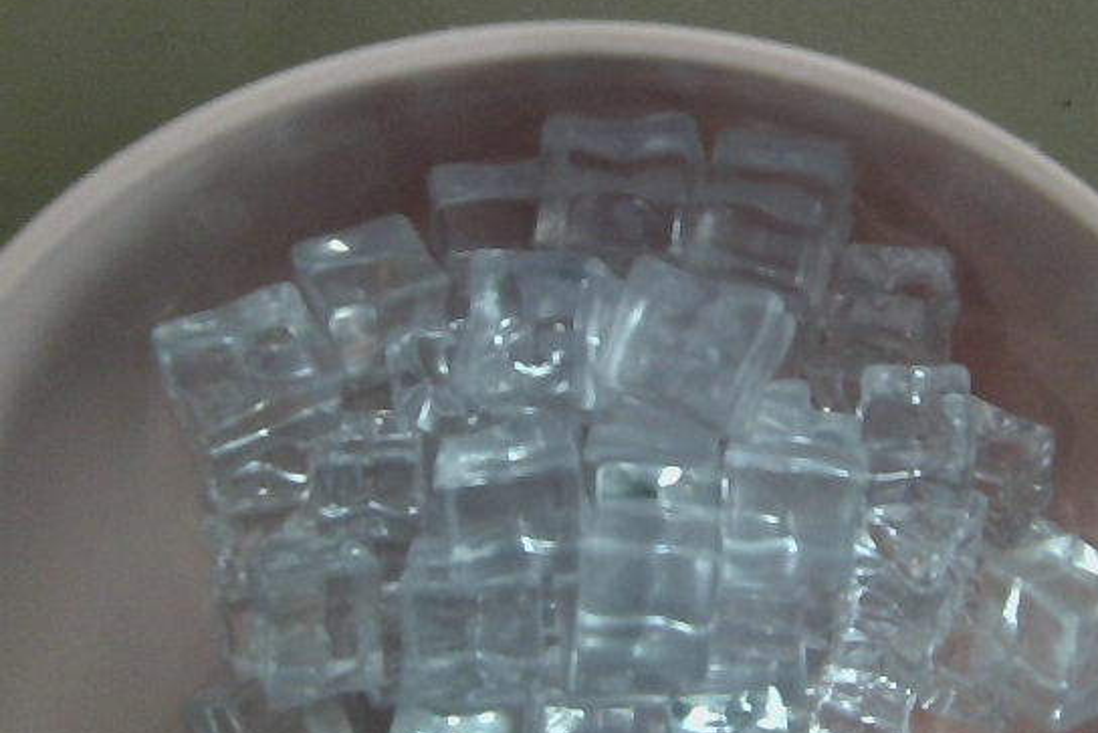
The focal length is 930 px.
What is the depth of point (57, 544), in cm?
15.1
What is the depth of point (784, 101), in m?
0.115
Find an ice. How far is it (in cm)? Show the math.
Position in the image: (620, 178)
Endpoints: (544, 185), (689, 194)
Span in pixels = √((689 − 544)² + (194 − 185)²) = 145 px
Actual span ≈ 2.3 cm
Distance from the camera = focal length × actual span / span in pixels = 930 × 2.3 / 145 = 14.8 cm
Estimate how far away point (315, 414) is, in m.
0.165
